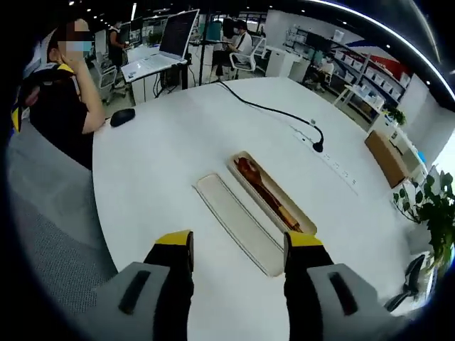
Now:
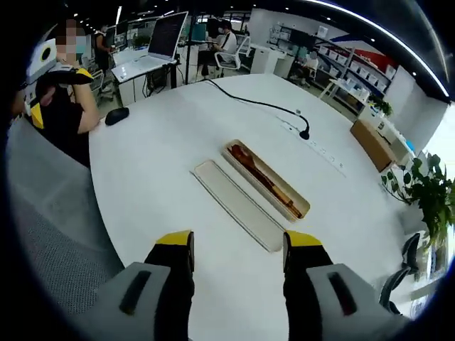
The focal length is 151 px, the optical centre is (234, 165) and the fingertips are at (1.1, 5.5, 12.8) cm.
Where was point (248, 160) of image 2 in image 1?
[255, 177]
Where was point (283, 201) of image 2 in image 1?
[289, 223]
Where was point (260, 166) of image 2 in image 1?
[267, 183]
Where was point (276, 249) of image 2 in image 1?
[276, 274]
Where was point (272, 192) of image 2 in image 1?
[278, 213]
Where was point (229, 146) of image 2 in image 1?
[236, 158]
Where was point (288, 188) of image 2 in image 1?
[295, 209]
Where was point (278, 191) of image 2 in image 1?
[284, 212]
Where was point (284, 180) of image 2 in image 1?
[292, 199]
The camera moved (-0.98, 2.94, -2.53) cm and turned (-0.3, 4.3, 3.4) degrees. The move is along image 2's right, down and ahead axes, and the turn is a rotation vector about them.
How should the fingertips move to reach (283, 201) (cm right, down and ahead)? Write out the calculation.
In image 1: (289, 223)
Lens distortion: too large to triangulate
Depth ≈ 28.2 cm
Right of the camera ≈ 9.6 cm
Down from the camera ≈ 7.1 cm
Offset = (right, down, depth) - fingertips = (9.6, 7.1, 28.2) - (1.1, 5.5, 12.8) = (8.5, 1.6, 15.4) cm
Between the fingers? no
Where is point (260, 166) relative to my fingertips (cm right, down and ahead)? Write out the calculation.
In image 1: (267, 183)
Lens distortion: small
Without the rotation = (267, 183) rotated by (0.3, -4.3, -3.4) degrees = (256, 180)
Shift in y = 180 - 166 = 14 px
Pixels from centre = 180 - 165 = 15 px
Depth = (focal length * move down - pixels from centre * move ahead) / shift = (151 * 2.94 - 15 * (-2.53)) / 14 = (443.94 - (-37.95)) / 14 = 481.89 / 14 = 34.4 cm
Right of the camera = (x - centre x) * depth / focal length = (260 - 234) * 34.4 / 151 = 5.9 cm
Down from the camera = (y - centre y) * depth / focal length = (166 - 165) * 34.4 / 151 = 0.2 cm
Offset = (right, down, depth) - fingertips = (5.9, 0.2, 34.4) - (1.1, 5.5, 12.8) = (4.8, -5.3, 21.6) cm
Between the fingers? no
